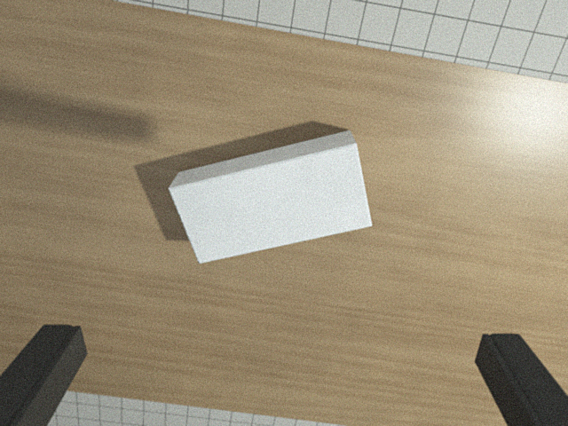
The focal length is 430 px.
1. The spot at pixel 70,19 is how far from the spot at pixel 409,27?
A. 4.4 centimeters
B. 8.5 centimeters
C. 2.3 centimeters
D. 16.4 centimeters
D.
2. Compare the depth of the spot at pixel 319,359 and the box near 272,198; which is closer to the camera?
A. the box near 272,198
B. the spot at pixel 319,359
A.
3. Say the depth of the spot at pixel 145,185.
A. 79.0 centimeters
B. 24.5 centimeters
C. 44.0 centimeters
B.
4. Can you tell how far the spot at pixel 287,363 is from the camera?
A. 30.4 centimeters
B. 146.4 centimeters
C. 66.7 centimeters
A.
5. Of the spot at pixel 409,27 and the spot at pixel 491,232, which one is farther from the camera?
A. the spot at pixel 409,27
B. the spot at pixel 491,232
B.
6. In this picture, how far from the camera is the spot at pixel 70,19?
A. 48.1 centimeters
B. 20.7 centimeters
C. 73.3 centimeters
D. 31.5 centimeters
B.
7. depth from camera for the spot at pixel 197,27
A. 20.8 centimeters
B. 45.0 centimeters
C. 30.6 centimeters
A.
